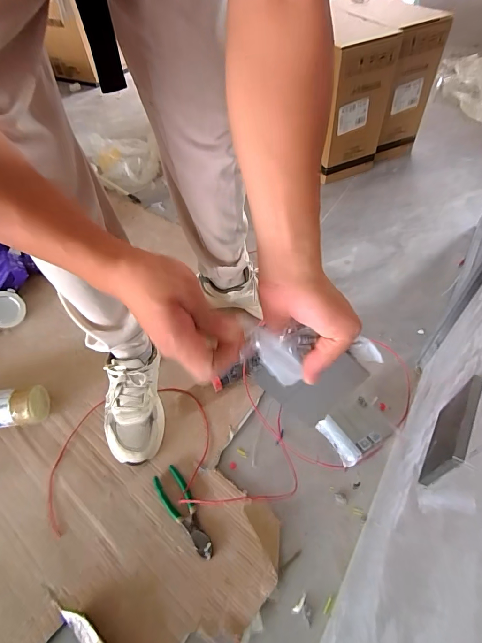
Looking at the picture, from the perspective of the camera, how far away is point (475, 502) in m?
0.223

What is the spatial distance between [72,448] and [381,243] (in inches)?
35.69

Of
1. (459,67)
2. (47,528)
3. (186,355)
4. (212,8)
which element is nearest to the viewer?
(186,355)

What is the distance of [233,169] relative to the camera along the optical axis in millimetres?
567

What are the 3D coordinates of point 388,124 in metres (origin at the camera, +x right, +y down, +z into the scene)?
(0.480, -0.641, 1.143)

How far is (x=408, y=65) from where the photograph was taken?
39.25 inches

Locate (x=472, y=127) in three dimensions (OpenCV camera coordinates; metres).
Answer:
(0.870, -0.730, 1.324)

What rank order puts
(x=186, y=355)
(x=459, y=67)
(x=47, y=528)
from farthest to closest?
(x=459, y=67) > (x=47, y=528) > (x=186, y=355)

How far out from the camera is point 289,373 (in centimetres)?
33.9

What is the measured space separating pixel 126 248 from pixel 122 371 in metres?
0.401

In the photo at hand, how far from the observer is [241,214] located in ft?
2.184

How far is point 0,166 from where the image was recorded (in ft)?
0.919

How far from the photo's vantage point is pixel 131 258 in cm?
29.9

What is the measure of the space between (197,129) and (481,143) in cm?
125.2

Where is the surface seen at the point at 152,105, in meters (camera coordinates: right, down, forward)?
(-0.126, -0.309, 0.498)

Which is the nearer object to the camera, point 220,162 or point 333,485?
point 220,162

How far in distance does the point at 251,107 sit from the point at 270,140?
0.101ft

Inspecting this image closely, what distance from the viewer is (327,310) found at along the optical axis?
1.018 feet

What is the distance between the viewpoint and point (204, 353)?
288 mm

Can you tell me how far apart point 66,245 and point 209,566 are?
0.526 metres

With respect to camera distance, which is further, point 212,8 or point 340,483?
point 340,483

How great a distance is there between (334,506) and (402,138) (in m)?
1.151

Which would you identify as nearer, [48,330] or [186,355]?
[186,355]
